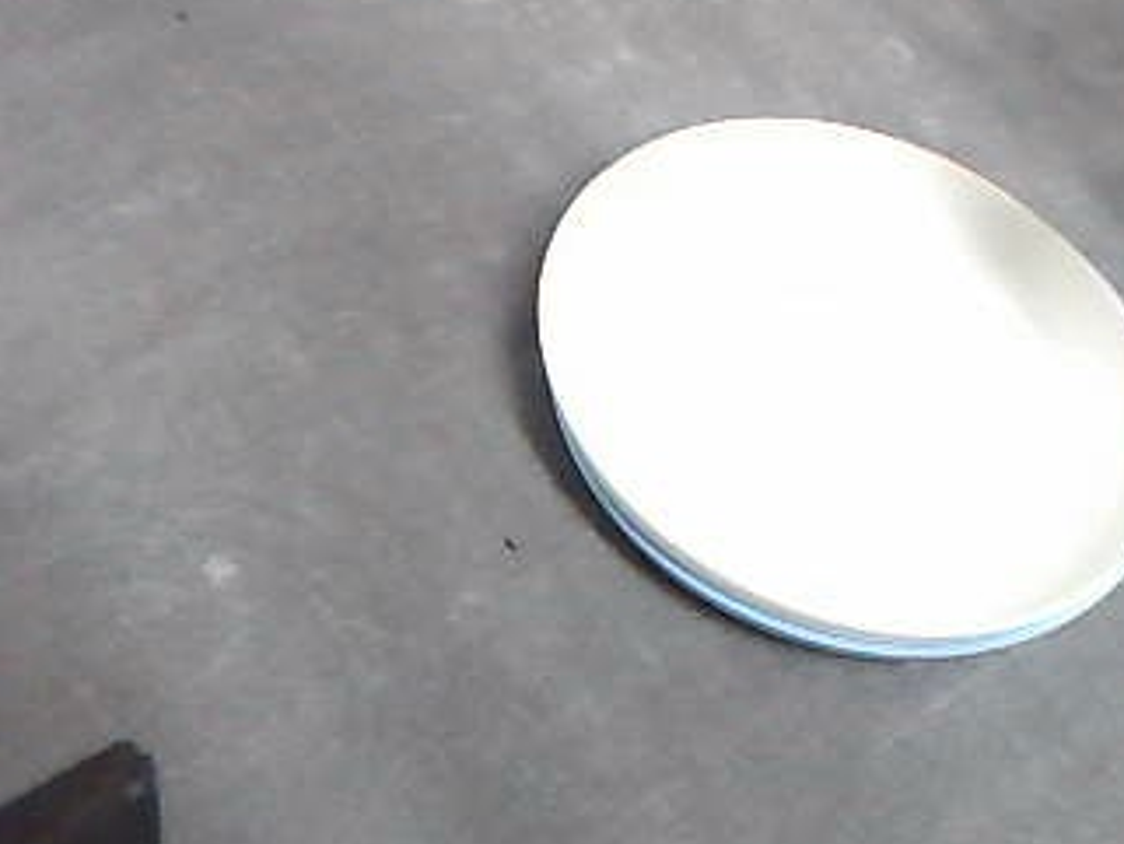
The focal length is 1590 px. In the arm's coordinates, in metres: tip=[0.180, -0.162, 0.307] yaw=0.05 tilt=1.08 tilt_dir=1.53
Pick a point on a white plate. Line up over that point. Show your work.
White plate: pixel (852, 393)
Spot straight below the gripper: below the image
Offset right in the image ~ 0.077 m
Offset up in the image ~ 0.277 m
Image right, in the arm's axes = (cos(yaw), sin(yaw)) = (cos(0.05), sin(0.05)) = (0.999, 0.050)
Image up, in the arm's axes = (-sin(yaw), cos(yaw)) = (-0.050, 0.999)
Move = offset right * image right + offset up * image up = 0.077 * (0.999, 0.050) + 0.277 * (-0.050, 0.999) = (0.063, 0.281) m
Goal = tip + move = (0.180, -0.162) + (0.063, 0.281) = (0.243, 0.119) m
Distance to move = sqrt(0.063**2 + 0.281**2) = 0.288 m
Lined up already (within 0.02 m)? 0.288 >= 0.02, so no
